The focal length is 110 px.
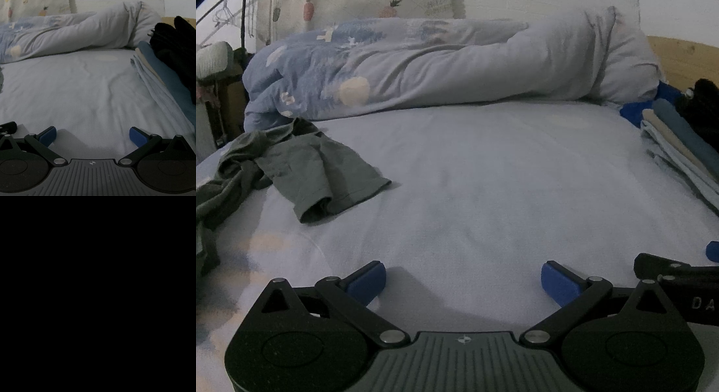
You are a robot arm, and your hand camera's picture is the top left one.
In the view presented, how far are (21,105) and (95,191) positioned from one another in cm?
20.8

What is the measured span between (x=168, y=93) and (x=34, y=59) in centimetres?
55.5

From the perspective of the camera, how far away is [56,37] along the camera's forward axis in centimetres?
46.3

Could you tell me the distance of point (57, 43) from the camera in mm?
475

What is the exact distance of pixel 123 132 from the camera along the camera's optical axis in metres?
0.14

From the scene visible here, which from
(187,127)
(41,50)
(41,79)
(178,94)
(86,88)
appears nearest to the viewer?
(187,127)

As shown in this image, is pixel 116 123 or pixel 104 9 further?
pixel 104 9

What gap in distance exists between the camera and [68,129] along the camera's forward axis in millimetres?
146

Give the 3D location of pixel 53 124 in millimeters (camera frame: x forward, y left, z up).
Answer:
(152, 64, -38)

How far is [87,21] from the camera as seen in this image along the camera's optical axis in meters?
0.49

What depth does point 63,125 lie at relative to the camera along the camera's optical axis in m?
0.15

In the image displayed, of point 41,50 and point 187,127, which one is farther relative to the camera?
point 41,50

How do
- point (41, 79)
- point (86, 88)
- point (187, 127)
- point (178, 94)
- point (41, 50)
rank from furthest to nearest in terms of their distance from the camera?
point (41, 50) → point (41, 79) → point (86, 88) → point (178, 94) → point (187, 127)

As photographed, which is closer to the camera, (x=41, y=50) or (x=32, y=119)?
(x=32, y=119)

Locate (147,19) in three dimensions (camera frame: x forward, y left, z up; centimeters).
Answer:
(52.8, -31.1, 48.3)

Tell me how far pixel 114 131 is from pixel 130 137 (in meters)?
0.02

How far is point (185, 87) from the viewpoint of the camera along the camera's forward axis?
0.461 ft

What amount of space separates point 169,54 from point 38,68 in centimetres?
39.1

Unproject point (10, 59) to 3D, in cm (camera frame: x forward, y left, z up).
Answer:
(47.0, 49.1, 22.5)

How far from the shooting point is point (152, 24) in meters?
0.53

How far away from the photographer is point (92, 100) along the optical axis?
7.92 inches

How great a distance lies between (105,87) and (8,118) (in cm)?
20.3

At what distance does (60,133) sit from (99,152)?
0.06 metres
